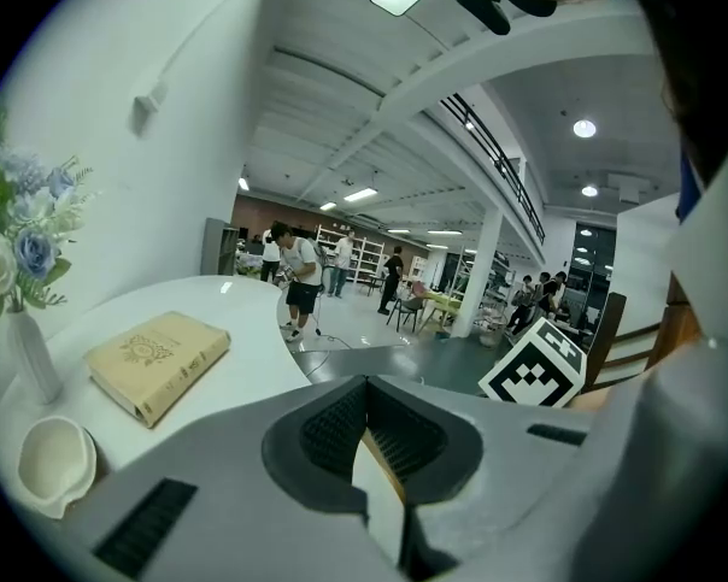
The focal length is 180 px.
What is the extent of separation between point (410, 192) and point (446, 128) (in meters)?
2.021

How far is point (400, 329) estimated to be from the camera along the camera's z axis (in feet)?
10.950

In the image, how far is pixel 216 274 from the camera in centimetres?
114.8

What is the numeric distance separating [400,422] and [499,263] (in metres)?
3.980

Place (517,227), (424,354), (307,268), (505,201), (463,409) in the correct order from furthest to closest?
(517,227) > (505,201) > (424,354) > (307,268) > (463,409)

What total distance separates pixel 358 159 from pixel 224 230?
2455 millimetres

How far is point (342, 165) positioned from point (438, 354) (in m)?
3.486

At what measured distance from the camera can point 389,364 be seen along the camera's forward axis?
181.3 cm

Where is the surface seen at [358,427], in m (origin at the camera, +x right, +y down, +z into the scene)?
(-0.003, 0.080, 0.092)

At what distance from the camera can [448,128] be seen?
150.1 centimetres

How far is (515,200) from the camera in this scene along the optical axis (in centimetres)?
257.2

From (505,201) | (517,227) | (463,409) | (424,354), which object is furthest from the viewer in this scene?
(517,227)

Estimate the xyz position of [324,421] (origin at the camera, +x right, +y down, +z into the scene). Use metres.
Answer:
(-0.017, 0.056, 0.067)

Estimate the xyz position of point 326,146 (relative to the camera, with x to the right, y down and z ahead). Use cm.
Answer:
(-59.0, -225.9, 235.5)

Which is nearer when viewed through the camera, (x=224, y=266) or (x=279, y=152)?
(x=224, y=266)

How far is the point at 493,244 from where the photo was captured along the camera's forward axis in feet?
8.631

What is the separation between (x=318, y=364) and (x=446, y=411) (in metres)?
1.637

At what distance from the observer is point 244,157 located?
1.531 meters

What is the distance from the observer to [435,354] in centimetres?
222.6

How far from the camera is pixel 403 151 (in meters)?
2.148

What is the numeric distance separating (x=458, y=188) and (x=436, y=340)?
2679mm

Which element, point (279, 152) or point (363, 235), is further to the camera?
point (363, 235)
